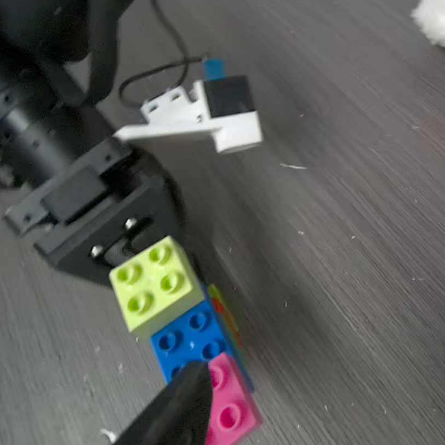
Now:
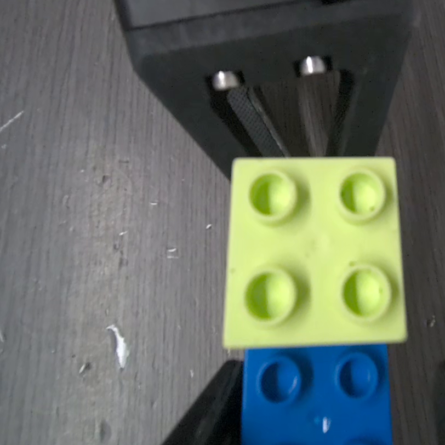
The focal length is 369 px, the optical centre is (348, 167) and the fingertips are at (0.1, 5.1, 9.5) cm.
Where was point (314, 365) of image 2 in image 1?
[180, 328]
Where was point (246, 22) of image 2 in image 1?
[94, 224]
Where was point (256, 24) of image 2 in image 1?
[98, 223]
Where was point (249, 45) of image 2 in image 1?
[99, 231]
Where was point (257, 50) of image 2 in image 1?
[104, 231]
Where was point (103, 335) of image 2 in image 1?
[99, 439]
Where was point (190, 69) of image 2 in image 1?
[80, 255]
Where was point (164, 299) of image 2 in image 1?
[127, 395]
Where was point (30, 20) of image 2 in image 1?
out of view
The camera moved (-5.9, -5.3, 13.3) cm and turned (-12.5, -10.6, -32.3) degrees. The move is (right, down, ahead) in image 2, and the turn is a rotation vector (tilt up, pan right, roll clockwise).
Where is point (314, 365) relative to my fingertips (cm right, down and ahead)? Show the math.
In image 1: (180, 328)
Lens distortion: small
With the camera's turn undone = (180, 328) rotated by (12.5, 10.6, 32.3) degrees = (227, 153)
Parallax in y = 153 - 365 = -212 px
Pixels from centre = 153 - 167 = -14 px
Depth = (focal length · move down - pixels from centre · move ahead) / parallax = (369 · (-5.3) - (-14) · 13.3) / (-212) = (-1955.7 - (-186.2)) / (-212) = -1769.5 / (-212) = 8.3 cm
Right of the camera ≈ -0.8 cm
Down from the camera ≈ 4.2 cm
Offset = (right, down, depth) - fingertips = (-0.8, 4.2, 8.3) - (0.1, 5.1, 9.5) = (-0.9, -0.9, -1.2) cm
Between the fingers? maybe
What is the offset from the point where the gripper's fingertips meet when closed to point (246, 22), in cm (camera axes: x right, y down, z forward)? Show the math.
In image 1: (94, 224)
Lens distortion: small, but non-square pixels can throw off triangulation
Depth by eye ≈ 8.4 cm
Right of the camera ≈ -2.3 cm
Down from the camera ≈ -3.1 cm
Offset = (right, down, depth) - fingertips = (-2.3, -3.1, 8.4) - (0.1, 5.1, 9.5) = (-2.4, -8.2, -1.1) cm
Between the fingers? no
